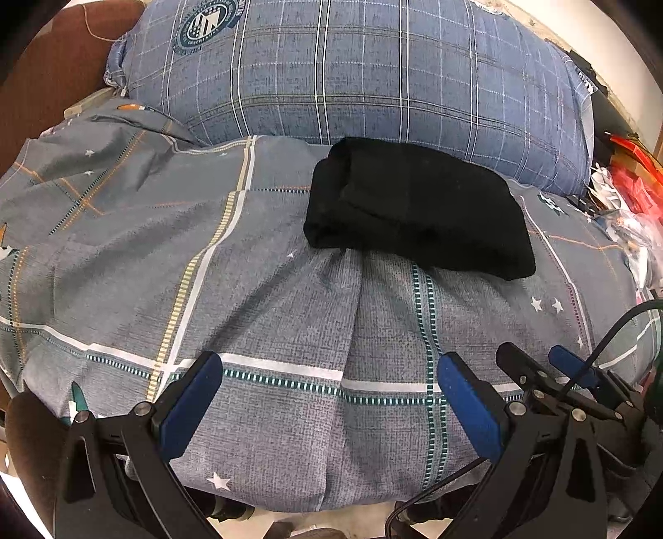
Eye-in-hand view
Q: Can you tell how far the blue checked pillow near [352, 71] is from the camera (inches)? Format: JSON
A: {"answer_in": 14.0}
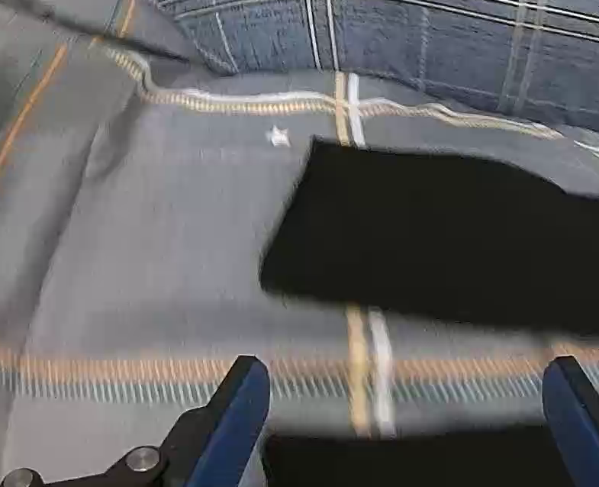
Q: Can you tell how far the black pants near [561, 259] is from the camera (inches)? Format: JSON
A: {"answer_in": 9.0}
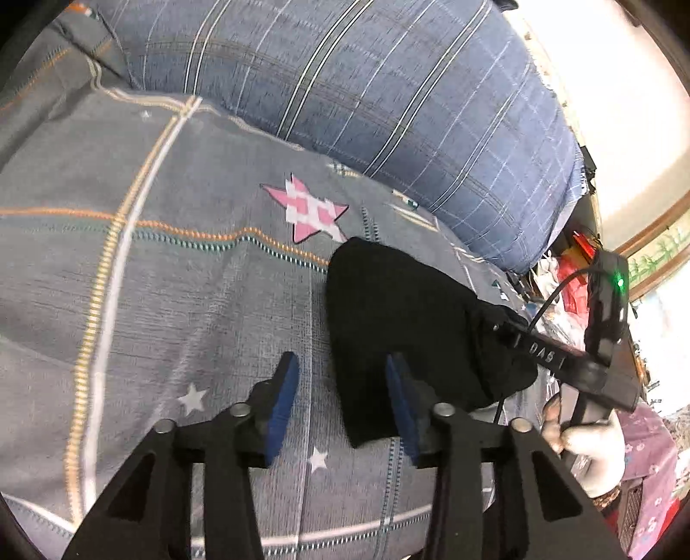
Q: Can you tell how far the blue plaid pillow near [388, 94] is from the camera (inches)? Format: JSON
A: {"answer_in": 11.8}
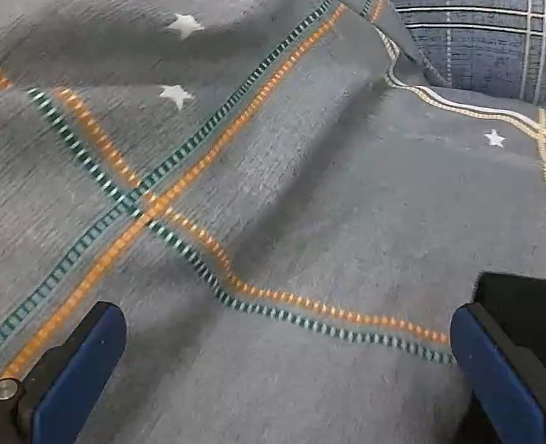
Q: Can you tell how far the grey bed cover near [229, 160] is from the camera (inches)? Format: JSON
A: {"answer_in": 7.1}
